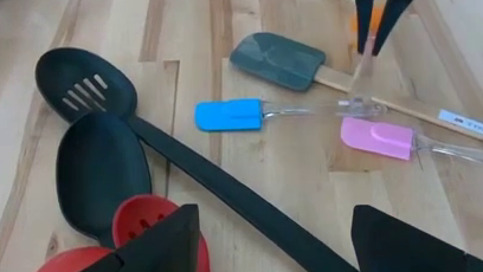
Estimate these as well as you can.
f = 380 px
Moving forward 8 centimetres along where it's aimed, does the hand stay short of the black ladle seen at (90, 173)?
yes

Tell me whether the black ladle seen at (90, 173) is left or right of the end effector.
left

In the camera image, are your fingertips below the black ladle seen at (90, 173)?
yes

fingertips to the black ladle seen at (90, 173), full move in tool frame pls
left by 12.8 centimetres, down by 6.0 centimetres, forward by 17.6 centimetres

